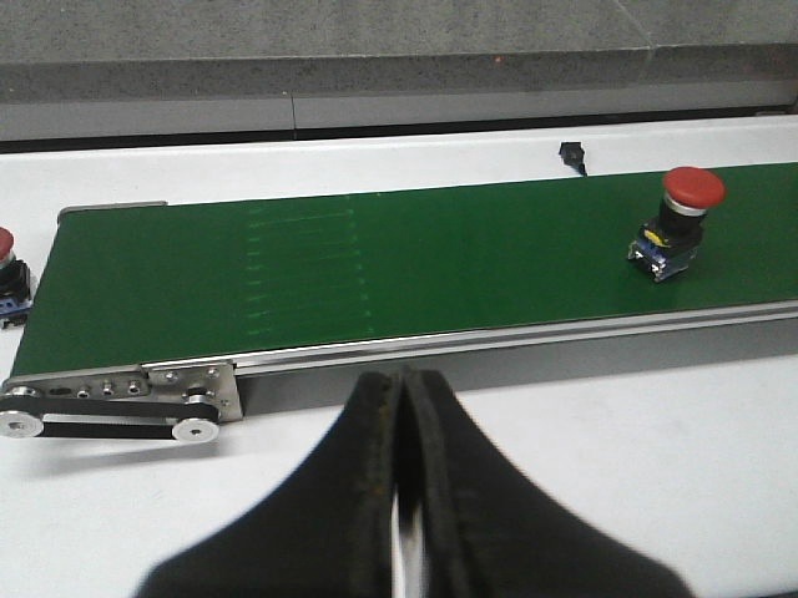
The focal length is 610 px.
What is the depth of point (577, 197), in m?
0.494
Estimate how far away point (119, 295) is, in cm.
40.7
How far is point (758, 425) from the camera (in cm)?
43.5
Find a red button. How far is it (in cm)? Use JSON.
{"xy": [696, 187], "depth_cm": 38.9}
